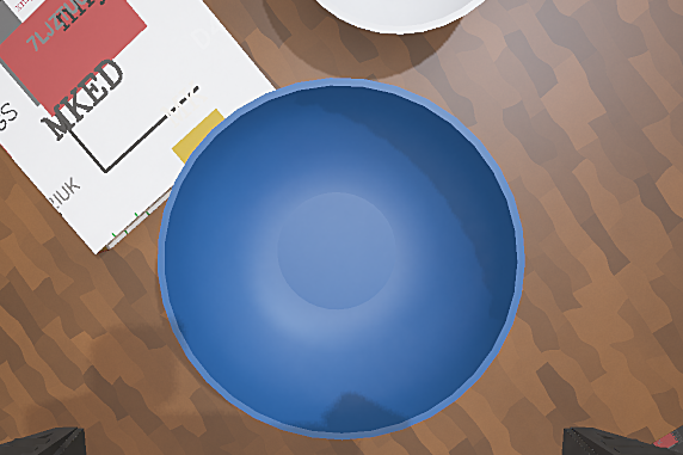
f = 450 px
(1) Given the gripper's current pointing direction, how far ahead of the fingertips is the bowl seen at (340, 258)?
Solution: About 0.138 metres
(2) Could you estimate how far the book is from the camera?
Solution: About 0.221 metres
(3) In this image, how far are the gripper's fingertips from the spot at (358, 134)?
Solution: About 0.149 metres
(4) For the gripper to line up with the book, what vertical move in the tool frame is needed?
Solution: 0.108 metres up
